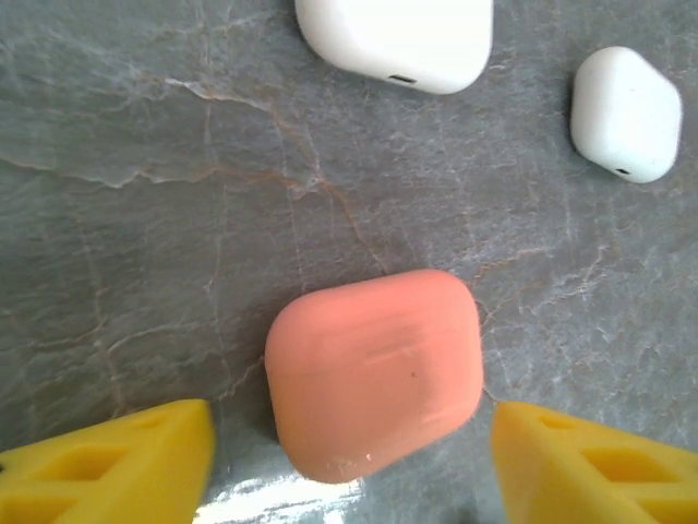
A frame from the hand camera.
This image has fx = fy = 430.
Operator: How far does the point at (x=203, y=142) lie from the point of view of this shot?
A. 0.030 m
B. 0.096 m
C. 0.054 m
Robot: B
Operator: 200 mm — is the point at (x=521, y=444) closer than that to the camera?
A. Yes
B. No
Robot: A
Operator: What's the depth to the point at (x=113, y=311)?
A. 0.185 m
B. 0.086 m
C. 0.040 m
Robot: B
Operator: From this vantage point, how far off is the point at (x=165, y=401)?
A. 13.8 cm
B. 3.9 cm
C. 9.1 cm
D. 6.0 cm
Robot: C
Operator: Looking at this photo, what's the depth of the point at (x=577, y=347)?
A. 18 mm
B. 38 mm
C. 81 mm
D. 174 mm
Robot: D
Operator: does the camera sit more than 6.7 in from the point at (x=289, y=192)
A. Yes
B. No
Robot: B
